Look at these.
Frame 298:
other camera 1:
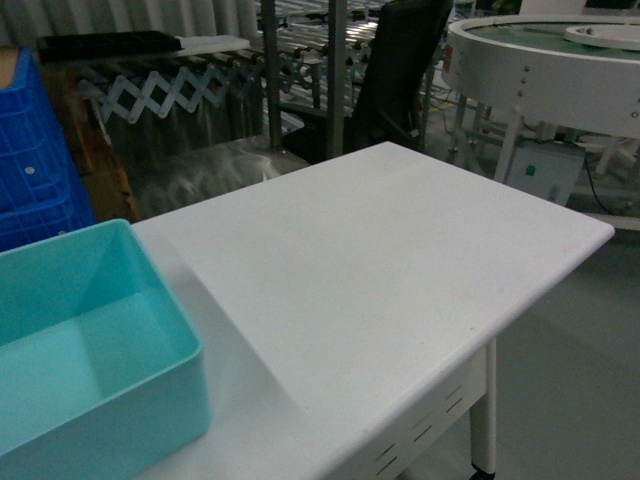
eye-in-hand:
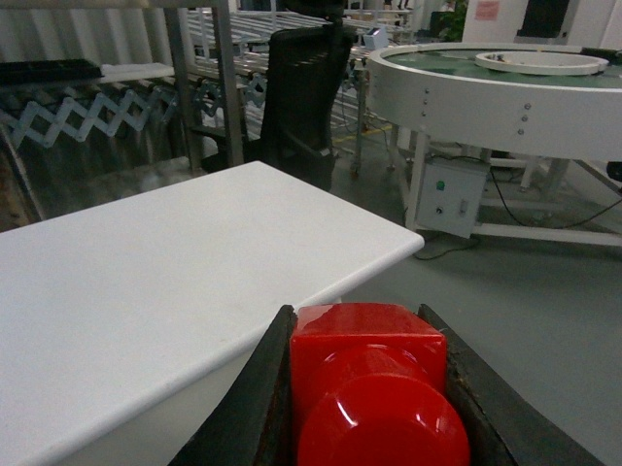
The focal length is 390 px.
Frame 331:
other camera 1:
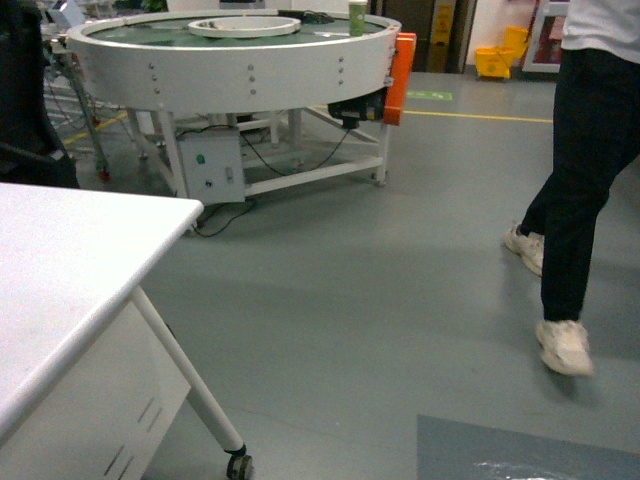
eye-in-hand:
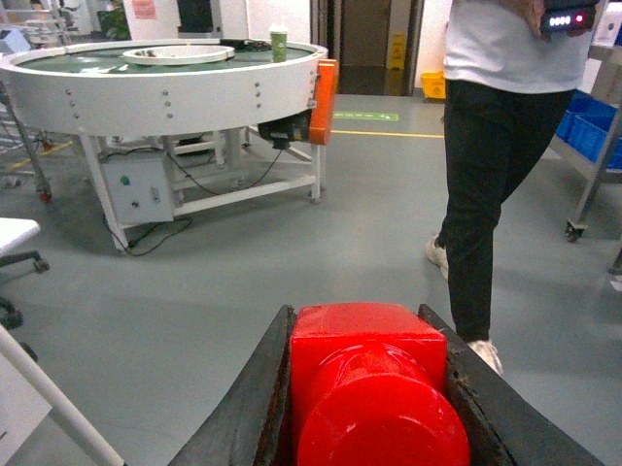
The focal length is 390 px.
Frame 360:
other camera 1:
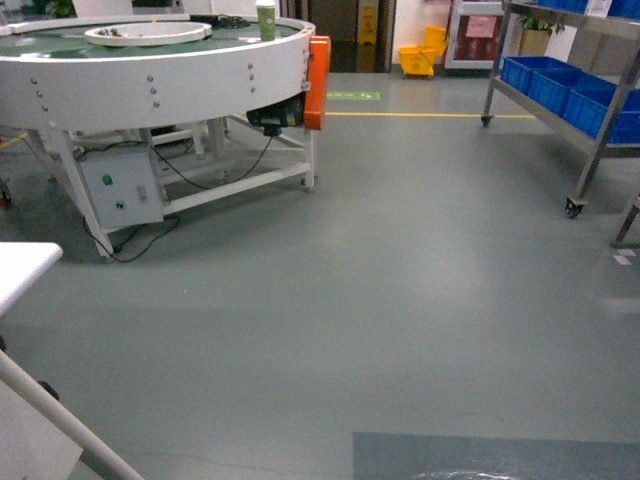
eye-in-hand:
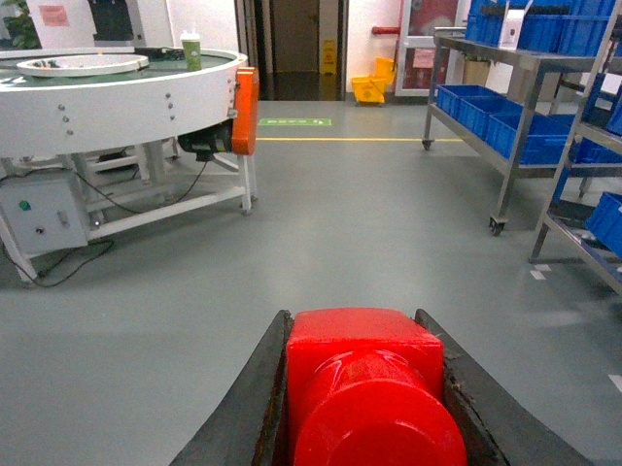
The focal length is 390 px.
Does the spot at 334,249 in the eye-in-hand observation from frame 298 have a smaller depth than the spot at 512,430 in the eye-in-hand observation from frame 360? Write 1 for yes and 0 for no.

0

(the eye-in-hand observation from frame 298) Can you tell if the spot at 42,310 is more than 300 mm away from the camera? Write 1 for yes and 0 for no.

1

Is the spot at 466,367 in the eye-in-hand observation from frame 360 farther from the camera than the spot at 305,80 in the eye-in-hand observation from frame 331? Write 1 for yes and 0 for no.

0

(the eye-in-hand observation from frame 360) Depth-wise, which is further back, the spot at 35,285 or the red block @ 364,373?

The spot at 35,285

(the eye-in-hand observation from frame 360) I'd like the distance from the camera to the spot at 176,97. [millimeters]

1632 mm

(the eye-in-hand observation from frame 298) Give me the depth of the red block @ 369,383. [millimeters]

66 mm

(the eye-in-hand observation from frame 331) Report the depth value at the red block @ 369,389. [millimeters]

64 mm

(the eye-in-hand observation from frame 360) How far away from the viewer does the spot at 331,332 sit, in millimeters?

82 mm

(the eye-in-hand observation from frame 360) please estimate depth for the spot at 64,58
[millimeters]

2290 mm

